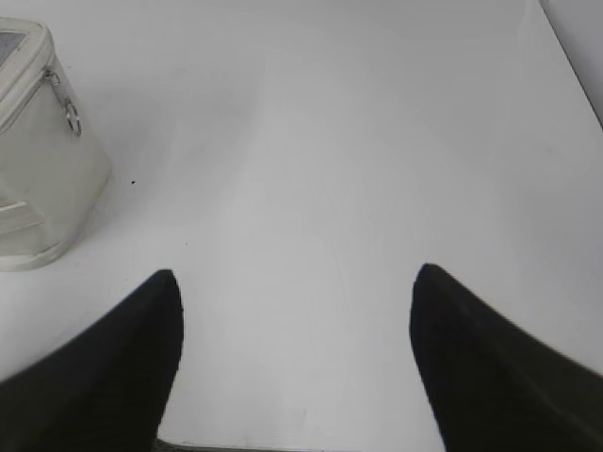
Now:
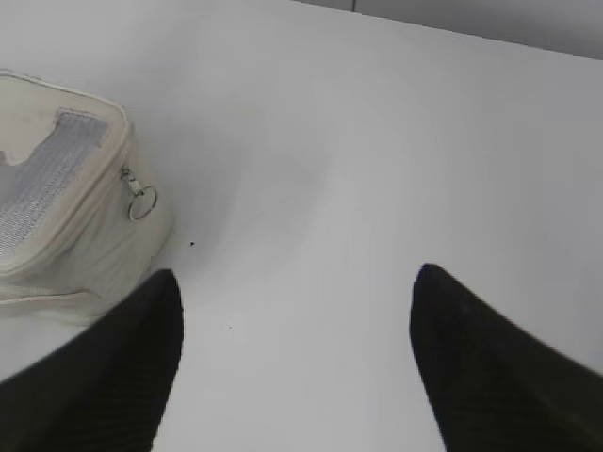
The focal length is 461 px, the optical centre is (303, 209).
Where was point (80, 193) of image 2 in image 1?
[4, 86]
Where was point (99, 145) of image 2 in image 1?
[18, 47]
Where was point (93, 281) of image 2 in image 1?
[30, 194]
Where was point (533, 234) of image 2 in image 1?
[449, 120]
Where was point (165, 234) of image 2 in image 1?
[103, 176]
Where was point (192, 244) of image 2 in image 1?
[133, 182]
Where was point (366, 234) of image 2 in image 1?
[301, 146]
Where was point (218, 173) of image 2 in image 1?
[149, 123]
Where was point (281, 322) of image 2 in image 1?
[232, 228]
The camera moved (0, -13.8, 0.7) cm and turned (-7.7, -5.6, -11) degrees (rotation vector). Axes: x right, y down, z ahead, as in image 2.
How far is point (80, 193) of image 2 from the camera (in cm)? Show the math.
Match in image 1: (4, 86)
Lens distortion: small
Corrected for the turn = (4, 86) rotated by (7.7, 5.6, 11) degrees = (85, -26)
Parallax in y = -26 − 193 = -219 px
Pixels from centre = -26 − 209 = -235 px
Depth = (focal length × move down − pixels from centre × move ahead) / parallax = (461 × (-13.8) − (-235) × 0.7) / (-219) = (-6361.8 − (-164.5)) / (-219) = -6197.3 / (-219) = 28.3 cm
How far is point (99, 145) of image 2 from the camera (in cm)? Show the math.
Match in image 1: (18, 47)
Lens distortion: small
Corrected for the turn = (18, 47) rotated by (7.7, 5.6, 11) degrees = (102, -65)
Parallax in y = -65 − 145 = -210 px
Pixels from centre = -65 − 209 = -274 px
Depth = (focal length × move down − pixels from centre × move ahead) / parallax = (461 × (-13.8) − (-274) × 0.7) / (-210) = (-6361.8 − (-191.8)) / (-210) = -6170 / (-210) = 29.4 cm
